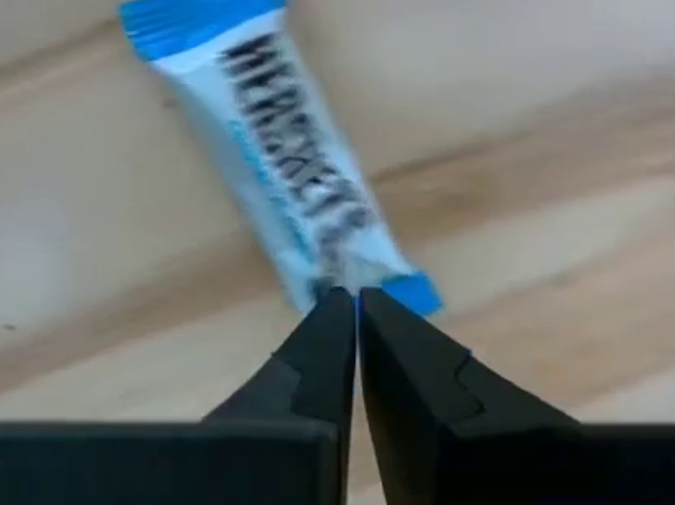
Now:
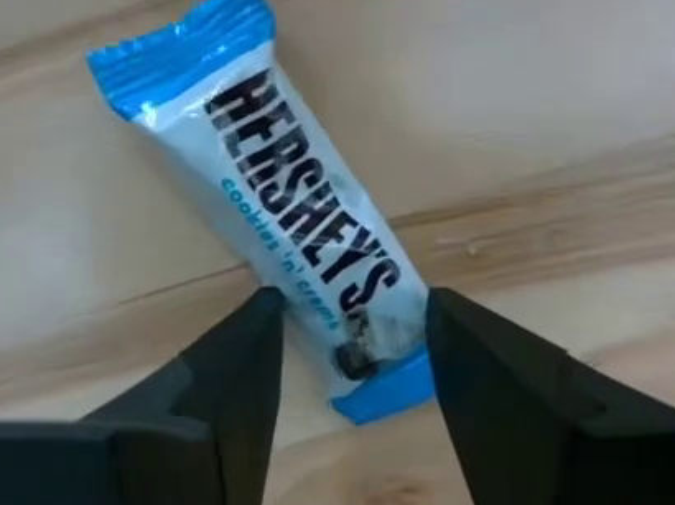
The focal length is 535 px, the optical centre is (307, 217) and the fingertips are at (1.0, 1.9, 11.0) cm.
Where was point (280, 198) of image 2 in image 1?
[276, 142]
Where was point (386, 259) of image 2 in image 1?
[359, 205]
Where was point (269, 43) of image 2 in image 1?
[279, 11]
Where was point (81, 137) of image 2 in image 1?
[110, 118]
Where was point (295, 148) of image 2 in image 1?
[293, 102]
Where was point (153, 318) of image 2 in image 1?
[184, 275]
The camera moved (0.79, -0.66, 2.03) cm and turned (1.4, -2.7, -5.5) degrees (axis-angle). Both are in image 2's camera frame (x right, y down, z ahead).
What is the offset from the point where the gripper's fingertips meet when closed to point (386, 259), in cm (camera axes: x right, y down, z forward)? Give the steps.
Same point in image 1: (359, 205)
Lens distortion: small
Corrected for the turn = (359, 205) rotated by (-1.4, 2.7, 5.5) degrees = (385, 224)
Shift in y = 224 − 259 = -35 px
Pixels from centre = 224 − 217 = 7 px
Depth = (focal length × move down − pixels from centre × move ahead) / shift = (535 × (-0.66) − 7 × 2.03) / (-35) = (-353.1 − 14.21) / (-35) = -367.31 / (-35) = 10.5 cm
Right of the camera = (x − centre x) × depth / focal length = (386 − 307) × 10.5 / 535 = 1.6 cm
Down from the camera = (y − centre y) × depth / focal length = (259 − 217) × 10.5 / 535 = 0.8 cm
Offset = (right, down, depth) − fingertips = (1.6, 0.8, 10.5) − (1.0, 1.9, 11.0) = (0.6, -1.1, -0.5) cm
Is that point where the fingertips would close? maybe
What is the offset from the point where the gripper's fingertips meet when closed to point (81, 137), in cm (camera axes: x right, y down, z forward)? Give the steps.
Same point in image 1: (110, 118)
Lens distortion: small
Corrected for the turn = (110, 118) rotated by (-1.4, 2.7, 5.5) degrees = (148, 116)
Shift in x = 148 − 81 = 67 px
Pixels from centre = 148 − 307 = -159 px
Depth = (focal length × move right − pixels from centre × move ahead) / shift = (535 × 0.79 − (-159) × 2.03) / 67 = (422.65 − (-322.77)) / 67 = 745.42 / 67 = 11.1 cm
Right of the camera = (x − centre x) × depth / focal length = (81 − 307) × 11.1 / 535 = -4.7 cm
Down from the camera = (y − centre y) × depth / focal length = (137 − 217) × 11.1 / 535 = -1.7 cm
Offset = (right, down, depth) − fingertips = (-4.7, -1.7, 11.1) − (1.0, 1.9, 11.0) = (-5.7, -3.6, 0.1) cm
Is that point where the fingertips would close? no
